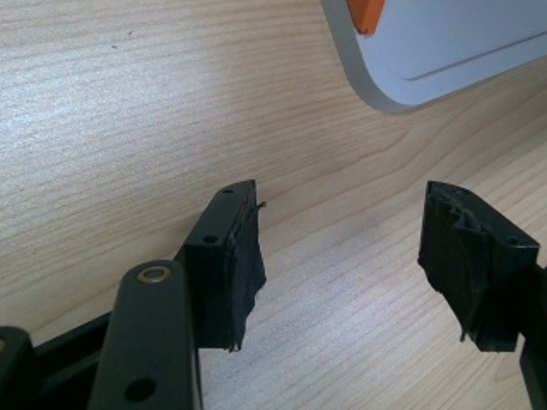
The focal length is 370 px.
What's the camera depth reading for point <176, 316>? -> 2.4 inches
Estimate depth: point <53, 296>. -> 4.2 inches
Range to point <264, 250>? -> 5.1 inches
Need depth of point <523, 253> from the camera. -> 2.7 inches
